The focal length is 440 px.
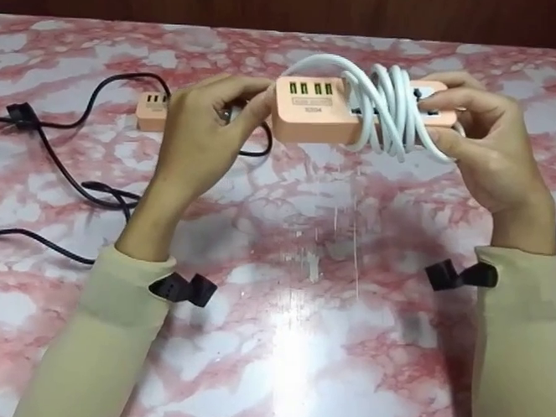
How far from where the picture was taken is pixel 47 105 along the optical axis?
0.644 metres

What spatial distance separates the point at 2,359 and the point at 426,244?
50.4 cm

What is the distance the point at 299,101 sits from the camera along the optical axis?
366mm

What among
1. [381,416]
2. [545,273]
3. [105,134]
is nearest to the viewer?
[545,273]

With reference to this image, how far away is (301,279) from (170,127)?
0.816 feet

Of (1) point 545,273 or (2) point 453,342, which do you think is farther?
(2) point 453,342

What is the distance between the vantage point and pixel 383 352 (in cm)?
50.3

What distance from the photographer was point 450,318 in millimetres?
524

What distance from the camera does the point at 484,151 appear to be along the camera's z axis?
14.39 inches

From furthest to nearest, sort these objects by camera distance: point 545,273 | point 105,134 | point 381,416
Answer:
point 105,134 > point 381,416 > point 545,273

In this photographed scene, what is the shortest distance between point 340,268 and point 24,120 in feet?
1.500

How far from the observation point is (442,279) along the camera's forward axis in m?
0.421

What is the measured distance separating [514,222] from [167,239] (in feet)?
1.044

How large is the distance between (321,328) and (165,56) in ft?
1.592

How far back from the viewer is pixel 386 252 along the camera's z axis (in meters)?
0.560

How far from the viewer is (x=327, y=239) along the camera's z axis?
0.566 m

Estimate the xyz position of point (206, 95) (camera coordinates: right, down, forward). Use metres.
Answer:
(-0.062, -0.099, 0.383)

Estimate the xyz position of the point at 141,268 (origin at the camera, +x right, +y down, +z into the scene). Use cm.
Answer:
(-11.5, 5.1, 37.8)

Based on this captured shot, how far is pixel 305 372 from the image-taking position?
0.489 metres

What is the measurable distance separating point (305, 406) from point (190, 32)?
0.593m

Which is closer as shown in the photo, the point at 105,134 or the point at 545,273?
the point at 545,273

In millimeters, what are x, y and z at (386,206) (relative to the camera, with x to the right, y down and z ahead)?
(147, -4, 593)
